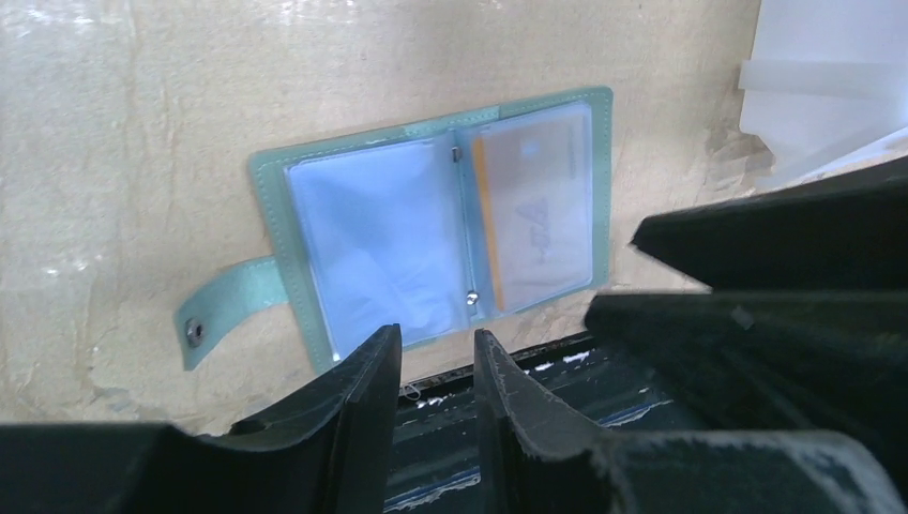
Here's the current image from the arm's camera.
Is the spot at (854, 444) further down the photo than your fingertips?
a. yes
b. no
a
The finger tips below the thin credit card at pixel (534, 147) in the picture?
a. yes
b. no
a
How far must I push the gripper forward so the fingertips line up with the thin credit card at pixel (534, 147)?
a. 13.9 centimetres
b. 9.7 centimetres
b
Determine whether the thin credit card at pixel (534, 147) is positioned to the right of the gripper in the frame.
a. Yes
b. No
a
